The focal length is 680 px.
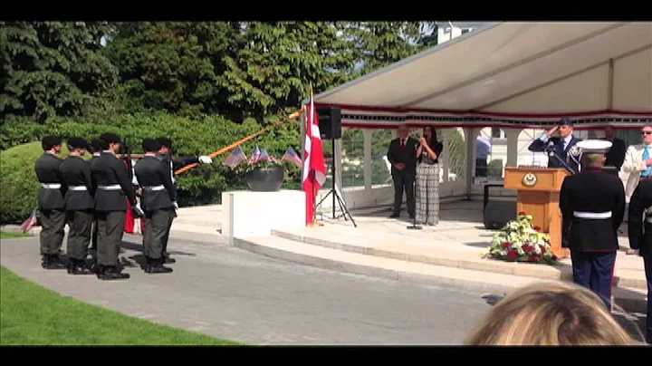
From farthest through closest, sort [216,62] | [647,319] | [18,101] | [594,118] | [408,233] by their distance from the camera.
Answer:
1. [216,62]
2. [594,118]
3. [408,233]
4. [18,101]
5. [647,319]

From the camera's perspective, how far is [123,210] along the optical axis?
7.88 metres

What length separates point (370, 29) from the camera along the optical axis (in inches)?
1049

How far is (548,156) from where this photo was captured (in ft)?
28.2

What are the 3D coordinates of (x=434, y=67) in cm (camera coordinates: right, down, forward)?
(166, -177, 1041)

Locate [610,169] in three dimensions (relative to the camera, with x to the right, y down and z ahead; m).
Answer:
(3.30, -0.15, 7.88)

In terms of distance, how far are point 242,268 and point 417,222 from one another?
3.78m

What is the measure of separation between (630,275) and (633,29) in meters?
4.80

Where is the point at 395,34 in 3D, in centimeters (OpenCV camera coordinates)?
(286, -610, 2798)

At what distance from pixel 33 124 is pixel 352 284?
4.07 m

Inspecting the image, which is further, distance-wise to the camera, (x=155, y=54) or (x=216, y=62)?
(x=216, y=62)

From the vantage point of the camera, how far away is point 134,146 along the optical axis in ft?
30.2

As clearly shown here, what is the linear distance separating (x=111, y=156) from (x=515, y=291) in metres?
7.13

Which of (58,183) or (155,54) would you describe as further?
(155,54)

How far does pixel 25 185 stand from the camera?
696 centimetres

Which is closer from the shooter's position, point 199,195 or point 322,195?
point 322,195

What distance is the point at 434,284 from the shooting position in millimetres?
7527

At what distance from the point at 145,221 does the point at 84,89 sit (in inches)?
109

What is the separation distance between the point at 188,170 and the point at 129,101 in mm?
1924

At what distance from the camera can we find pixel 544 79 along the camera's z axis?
45.4ft

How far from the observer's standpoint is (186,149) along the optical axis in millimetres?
14367

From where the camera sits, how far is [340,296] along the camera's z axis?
696 cm

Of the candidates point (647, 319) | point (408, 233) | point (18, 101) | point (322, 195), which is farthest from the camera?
point (322, 195)
